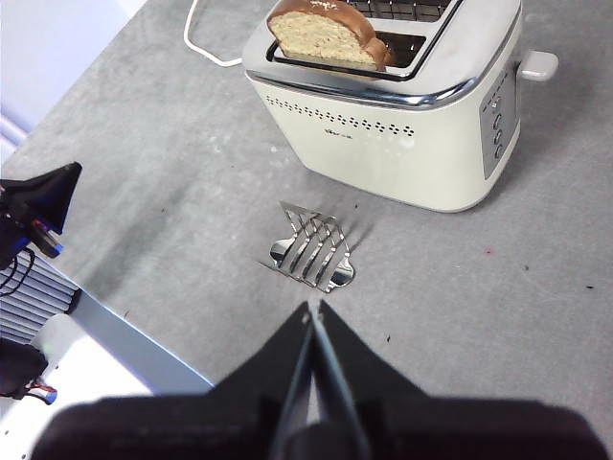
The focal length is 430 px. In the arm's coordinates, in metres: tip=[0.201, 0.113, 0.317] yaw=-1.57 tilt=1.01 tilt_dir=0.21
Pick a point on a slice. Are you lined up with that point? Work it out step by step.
Slice: at (326, 35)
Where the gripper would land if lowered vertically: below the picture
Offset right in the picture ≈ -0.019 m
Offset up in the picture ≈ 0.292 m
Picture right, in the arm's axes = (cos(yaw), sin(yaw)) = (cos(-1.57), sin(-1.57)) = (0.001, -1.000)
Picture up, in the arm's axes = (-sin(yaw), cos(yaw)) = (1.000, 0.001)
Move = offset right × picture right + offset up × picture up = -0.019 × (0.001, -1.000) + 0.292 × (1.000, 0.001) = (0.292, 0.019) m
Target = tip + move = (0.201, 0.113) + (0.292, 0.019) = (0.493, 0.132) m
Length of the move = √(0.292² + 0.019²) = 0.293 m
Lined up (within 0.02 m)? 0.293 ≥ 0.02, so no
